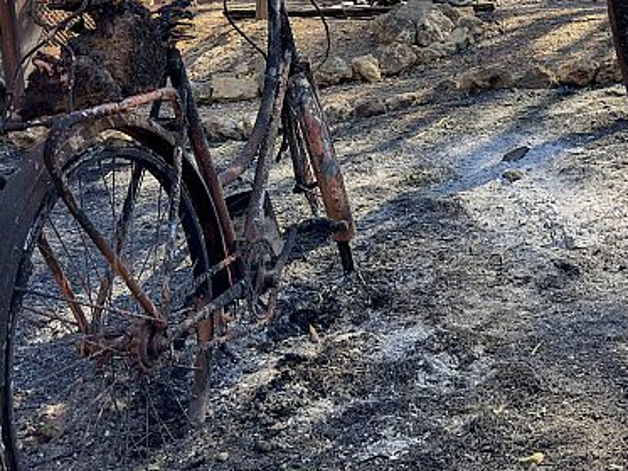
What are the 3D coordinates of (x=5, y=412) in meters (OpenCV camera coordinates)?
(-0.60, 0.35, 2.19)

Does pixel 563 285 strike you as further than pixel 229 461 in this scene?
Yes

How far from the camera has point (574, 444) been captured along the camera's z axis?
2.64 meters

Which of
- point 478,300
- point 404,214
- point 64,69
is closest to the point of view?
point 64,69

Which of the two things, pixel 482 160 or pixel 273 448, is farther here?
pixel 482 160

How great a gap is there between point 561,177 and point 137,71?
2.57 m

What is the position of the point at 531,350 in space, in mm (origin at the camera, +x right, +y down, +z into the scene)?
(654, 349, 3196)

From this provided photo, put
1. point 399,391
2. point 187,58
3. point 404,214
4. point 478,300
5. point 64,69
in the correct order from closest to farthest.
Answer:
point 64,69 < point 399,391 < point 478,300 < point 404,214 < point 187,58

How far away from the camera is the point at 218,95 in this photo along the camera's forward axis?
27.8ft

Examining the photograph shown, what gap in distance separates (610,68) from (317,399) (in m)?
4.05

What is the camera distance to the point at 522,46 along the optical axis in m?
8.94

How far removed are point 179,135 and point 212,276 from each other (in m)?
0.46

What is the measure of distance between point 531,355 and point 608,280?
0.63 m

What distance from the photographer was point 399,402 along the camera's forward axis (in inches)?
118

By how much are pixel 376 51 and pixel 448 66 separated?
2.72 feet

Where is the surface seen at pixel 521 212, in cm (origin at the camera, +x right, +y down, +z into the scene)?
(85, -9, 435)

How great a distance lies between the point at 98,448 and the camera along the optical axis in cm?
276

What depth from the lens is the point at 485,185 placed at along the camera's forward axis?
15.7 ft

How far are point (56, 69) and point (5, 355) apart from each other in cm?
65

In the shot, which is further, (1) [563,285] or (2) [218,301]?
(1) [563,285]

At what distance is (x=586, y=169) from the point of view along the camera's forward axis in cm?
468

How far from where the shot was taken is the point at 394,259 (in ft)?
13.4

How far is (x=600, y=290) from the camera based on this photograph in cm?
356
